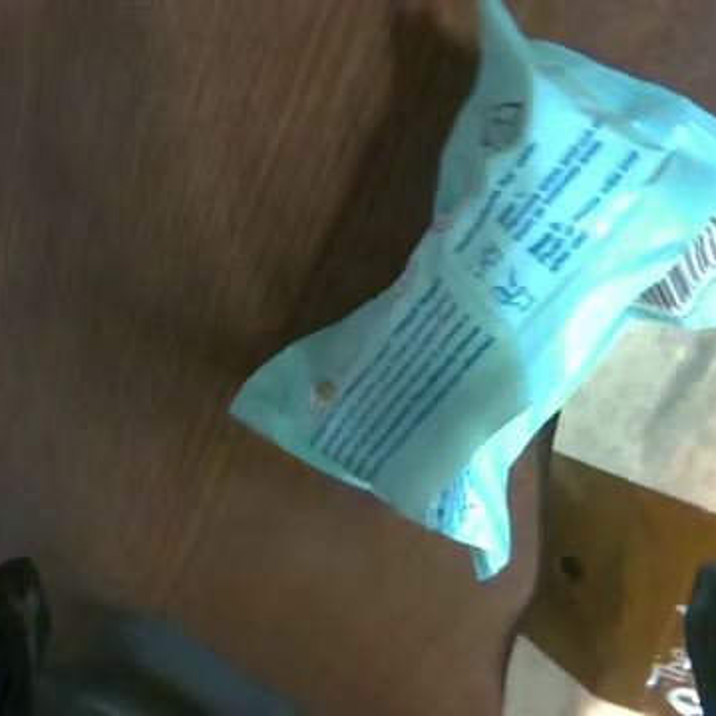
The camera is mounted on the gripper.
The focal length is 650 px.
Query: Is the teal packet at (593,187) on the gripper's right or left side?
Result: Right
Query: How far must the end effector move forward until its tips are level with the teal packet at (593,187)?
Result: 1.4 in
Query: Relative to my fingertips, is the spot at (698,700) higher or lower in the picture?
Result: Lower
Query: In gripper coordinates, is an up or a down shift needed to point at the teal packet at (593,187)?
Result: Up
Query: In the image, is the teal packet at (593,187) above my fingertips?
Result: Yes
